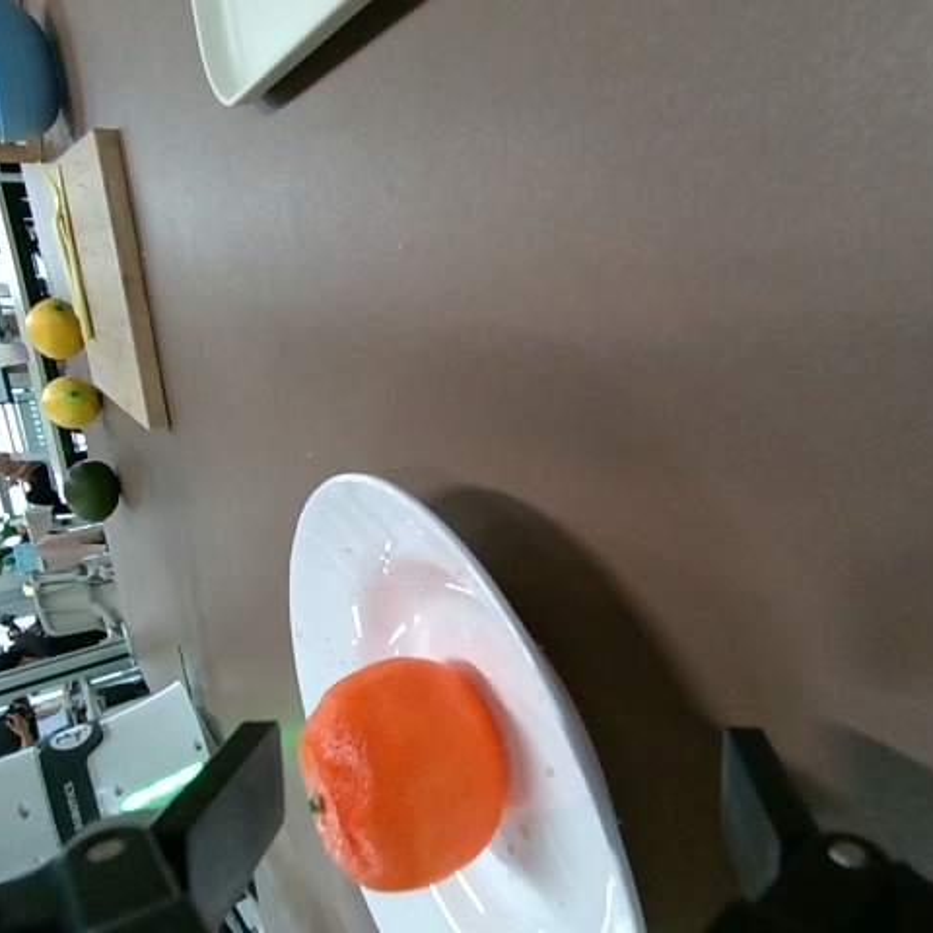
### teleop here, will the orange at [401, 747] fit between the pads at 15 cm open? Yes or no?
yes

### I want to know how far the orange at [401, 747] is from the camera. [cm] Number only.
23.0

